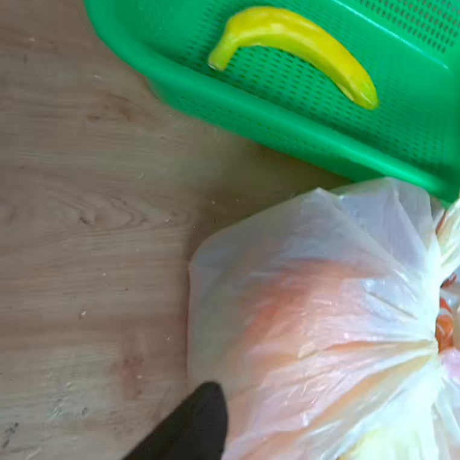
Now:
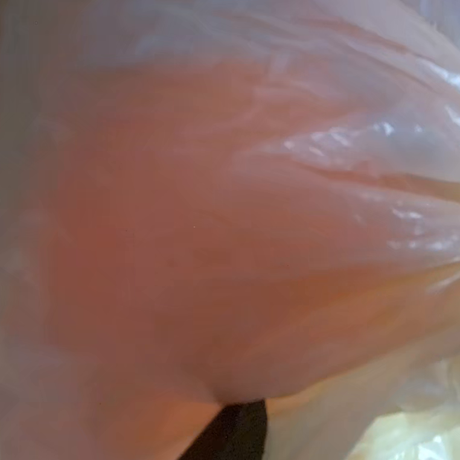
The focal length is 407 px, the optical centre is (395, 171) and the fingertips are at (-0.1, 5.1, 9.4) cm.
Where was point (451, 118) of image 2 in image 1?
[402, 285]
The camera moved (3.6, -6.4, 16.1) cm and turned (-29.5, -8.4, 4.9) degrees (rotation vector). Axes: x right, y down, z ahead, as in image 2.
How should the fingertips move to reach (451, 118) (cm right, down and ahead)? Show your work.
Match in image 1: (402, 285)
Lens distortion: small, but non-square pixels can throw off triangulation
Estimated depth: about 8.3 cm
Right of the camera = (x - centre x) * depth / focal length = (451 - 395) * 8.3 / 407 = 1.1 cm
Down from the camera = (y - centre y) * depth / focal length = (118 - 171) * 8.3 / 407 = -1.1 cm
Offset = (right, down, depth) - fingertips = (1.1, -1.1, 8.3) - (-0.1, 5.1, 9.4) = (1.2, -6.2, -1.1) cm
Between the fingers? no
